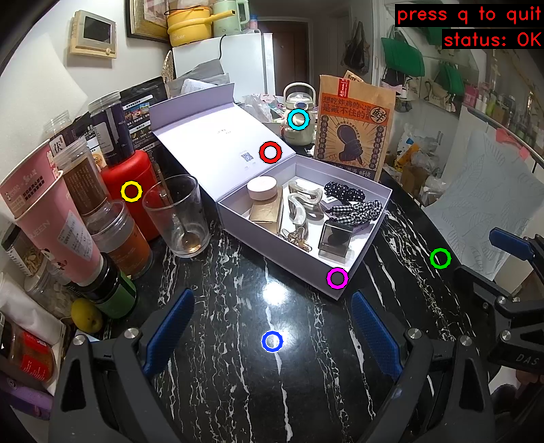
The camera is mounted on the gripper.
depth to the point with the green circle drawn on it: 11 inches.
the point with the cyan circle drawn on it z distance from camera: 21 inches.
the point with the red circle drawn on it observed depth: 16 inches.
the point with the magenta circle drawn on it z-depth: 9 inches.
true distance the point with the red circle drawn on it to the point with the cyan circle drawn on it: 8 inches.
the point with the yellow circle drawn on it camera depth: 11 inches.
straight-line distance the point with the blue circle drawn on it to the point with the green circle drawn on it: 13 inches.
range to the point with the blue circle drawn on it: 9 inches.
